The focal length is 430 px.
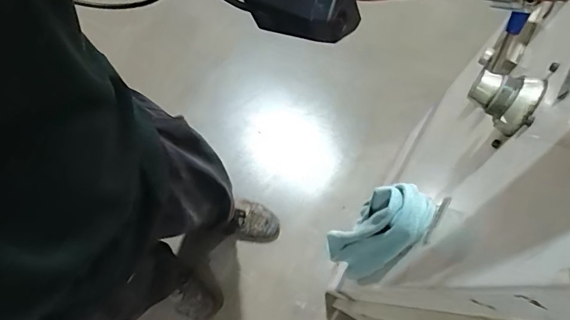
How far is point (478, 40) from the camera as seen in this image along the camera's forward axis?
3.745 feet

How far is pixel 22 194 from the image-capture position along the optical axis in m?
0.291

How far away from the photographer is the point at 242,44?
143.0cm

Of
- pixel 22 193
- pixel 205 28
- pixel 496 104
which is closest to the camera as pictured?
pixel 22 193

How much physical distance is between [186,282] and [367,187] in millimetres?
598

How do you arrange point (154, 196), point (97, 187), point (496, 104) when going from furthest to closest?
point (154, 196)
point (496, 104)
point (97, 187)

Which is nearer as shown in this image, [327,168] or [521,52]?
[521,52]

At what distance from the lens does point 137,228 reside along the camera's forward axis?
49.1cm

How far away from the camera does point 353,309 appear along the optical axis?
119.7cm

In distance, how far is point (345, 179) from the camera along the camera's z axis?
1.349 m

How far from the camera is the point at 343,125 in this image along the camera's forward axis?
136.9 cm

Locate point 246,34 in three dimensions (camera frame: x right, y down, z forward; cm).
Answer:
(-12.7, -41.3, 142.3)

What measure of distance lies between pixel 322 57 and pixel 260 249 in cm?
63.1

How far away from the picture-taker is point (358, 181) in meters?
1.335

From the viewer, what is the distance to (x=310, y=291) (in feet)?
4.182

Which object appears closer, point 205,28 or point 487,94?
point 487,94

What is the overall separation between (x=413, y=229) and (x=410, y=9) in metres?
0.849

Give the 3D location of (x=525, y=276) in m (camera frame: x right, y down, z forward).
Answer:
(0.135, 0.065, 0.242)

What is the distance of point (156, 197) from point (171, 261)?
2.427ft

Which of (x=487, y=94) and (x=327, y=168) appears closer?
(x=487, y=94)

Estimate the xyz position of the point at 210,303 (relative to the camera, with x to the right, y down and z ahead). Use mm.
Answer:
(-205, 396, 1188)

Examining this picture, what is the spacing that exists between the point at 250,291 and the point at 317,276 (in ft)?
0.694

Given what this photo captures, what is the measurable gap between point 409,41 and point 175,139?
89.8 centimetres
